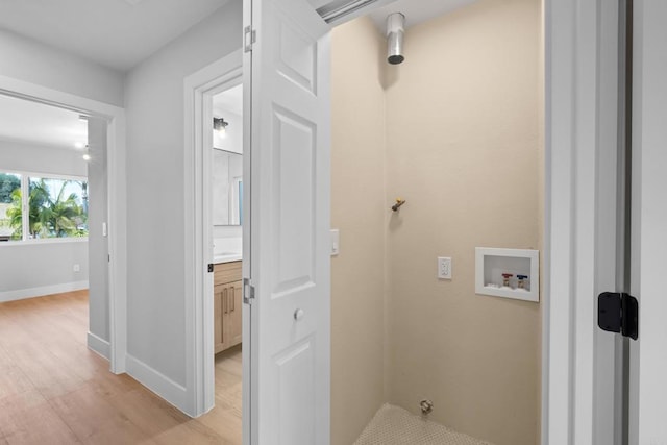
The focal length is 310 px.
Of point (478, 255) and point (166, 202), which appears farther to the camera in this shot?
point (166, 202)

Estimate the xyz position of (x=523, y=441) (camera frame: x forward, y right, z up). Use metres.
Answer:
(1.59, 0.98, -1.13)

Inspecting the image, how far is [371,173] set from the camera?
6.07 feet

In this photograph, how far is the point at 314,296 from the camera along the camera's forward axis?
4.01ft

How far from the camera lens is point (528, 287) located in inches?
62.2

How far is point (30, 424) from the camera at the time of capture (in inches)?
74.4

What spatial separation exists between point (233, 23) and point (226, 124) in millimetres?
1553

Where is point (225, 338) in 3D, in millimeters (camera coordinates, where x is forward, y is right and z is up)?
(2699, -943, -1011)

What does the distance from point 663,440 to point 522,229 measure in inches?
43.4

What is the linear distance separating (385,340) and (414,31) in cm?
195

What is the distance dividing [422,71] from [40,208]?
635cm

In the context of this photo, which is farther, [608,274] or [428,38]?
[428,38]

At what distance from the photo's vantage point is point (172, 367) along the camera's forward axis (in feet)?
6.97

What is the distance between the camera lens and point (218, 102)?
10.4 ft

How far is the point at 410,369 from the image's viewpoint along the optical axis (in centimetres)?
194

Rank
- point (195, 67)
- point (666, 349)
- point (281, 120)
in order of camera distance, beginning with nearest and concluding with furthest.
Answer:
point (666, 349), point (281, 120), point (195, 67)

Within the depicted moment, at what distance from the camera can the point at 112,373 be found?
2508 mm

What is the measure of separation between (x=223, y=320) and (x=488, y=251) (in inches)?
85.4

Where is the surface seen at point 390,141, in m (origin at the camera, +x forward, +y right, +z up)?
(1.99, 0.37, 0.53)

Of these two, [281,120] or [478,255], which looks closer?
[281,120]

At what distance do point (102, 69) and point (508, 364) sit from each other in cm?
344

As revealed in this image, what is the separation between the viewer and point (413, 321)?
76.0 inches

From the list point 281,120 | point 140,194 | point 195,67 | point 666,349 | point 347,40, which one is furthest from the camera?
point 140,194
